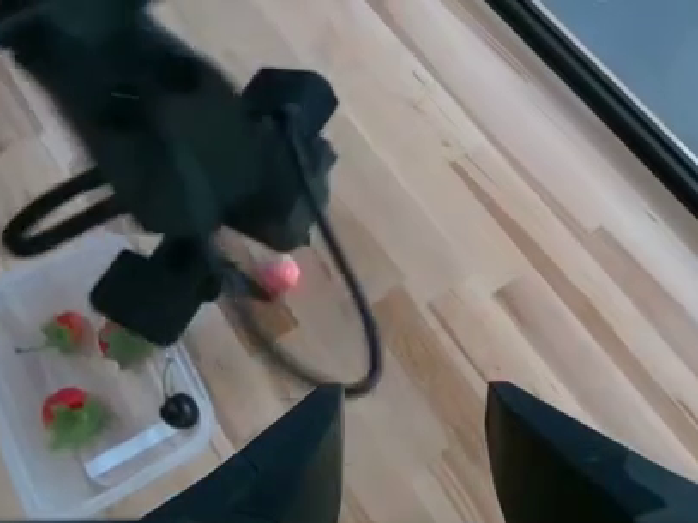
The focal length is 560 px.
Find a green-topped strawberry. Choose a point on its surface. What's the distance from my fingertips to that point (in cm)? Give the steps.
Where the fingertips would meet: pixel (422, 406), depth ≈ 10.9 cm
Green-topped strawberry: pixel (74, 412), depth ≈ 37.4 cm
Ahead = object depth - fingertip depth = 37.4 - 10.9 = 26.5 cm
Right of the fingertips ≈ -20.8 cm
Down from the fingertips ≈ 4.9 cm
Distance = √(ahead² + right² + down²) = √(26.5² + (-20.8)² + 4.9²) = 34.0 cm
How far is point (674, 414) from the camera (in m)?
0.409
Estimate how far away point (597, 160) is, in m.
0.478
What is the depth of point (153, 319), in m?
0.295
